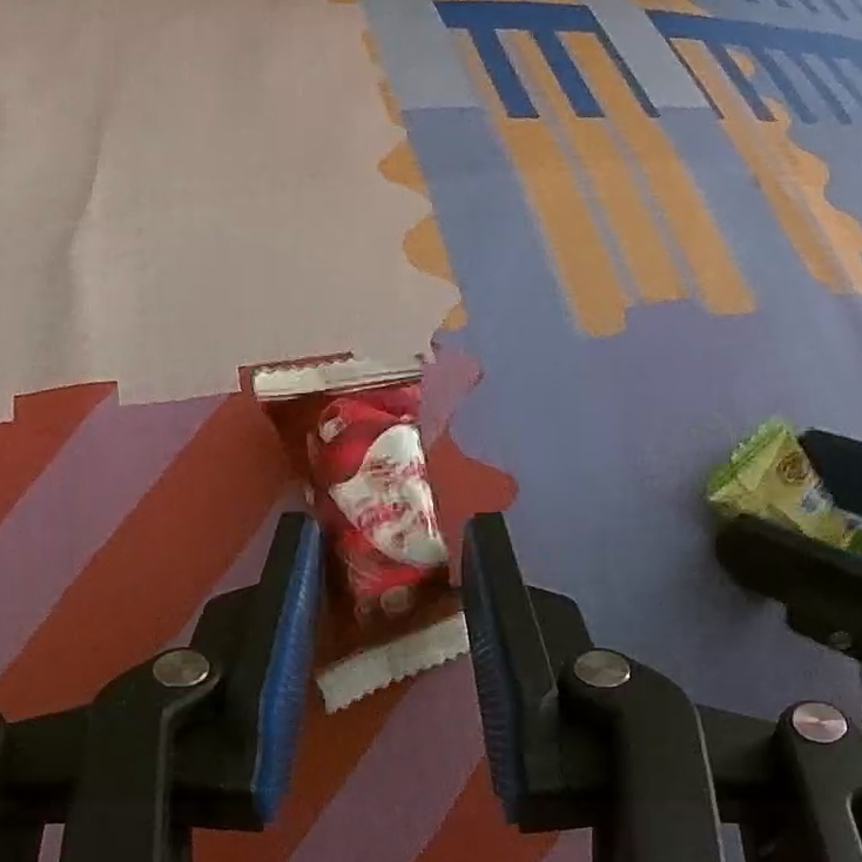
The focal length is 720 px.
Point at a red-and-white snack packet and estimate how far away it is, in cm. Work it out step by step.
Pixel: (344, 419)
Edge pixels: (333, 360), (402, 678)
Span in the image = sqrt((402 - 333)**2 + (678 - 360)**2) = 325 px
Physical span ~ 6.1 cm
Distance = focal length * physical span / span in the image = 720 * 6.1 / 325 = 13.5 cm
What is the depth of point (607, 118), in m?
0.21
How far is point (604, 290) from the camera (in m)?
0.18
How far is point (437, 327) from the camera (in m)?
0.17
